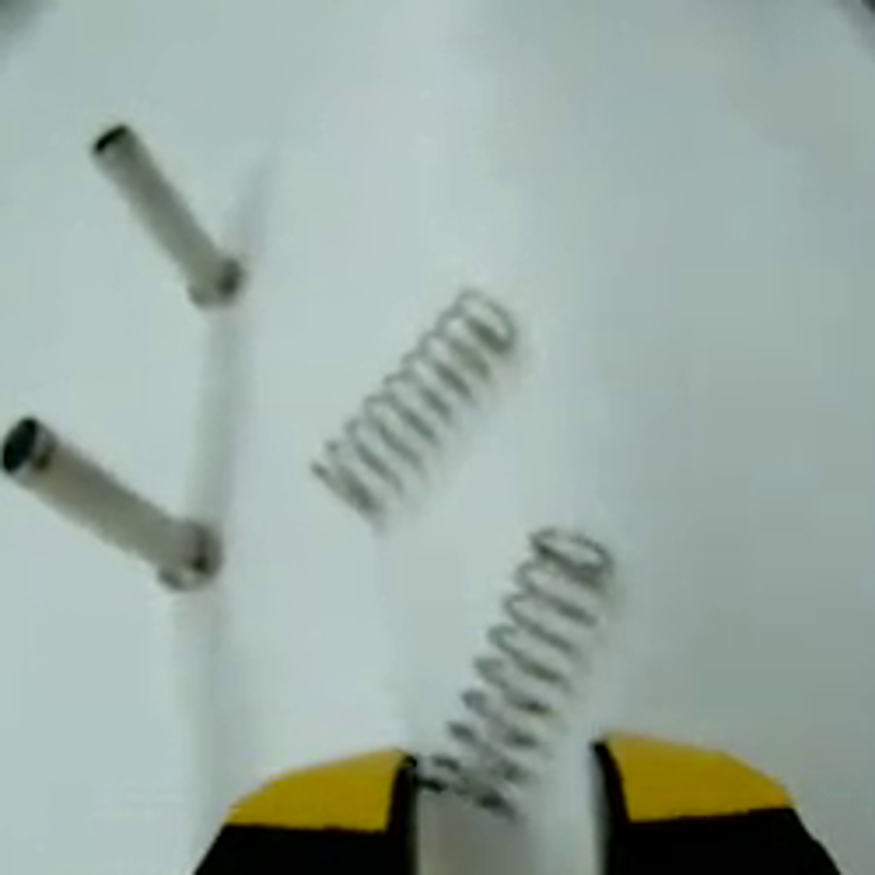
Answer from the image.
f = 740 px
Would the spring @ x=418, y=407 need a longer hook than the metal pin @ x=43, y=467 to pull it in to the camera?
yes
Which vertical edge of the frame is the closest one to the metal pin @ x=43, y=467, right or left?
left
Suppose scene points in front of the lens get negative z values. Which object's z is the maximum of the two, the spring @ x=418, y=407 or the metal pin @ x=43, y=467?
the metal pin
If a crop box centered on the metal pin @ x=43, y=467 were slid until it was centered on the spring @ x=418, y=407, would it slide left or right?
right
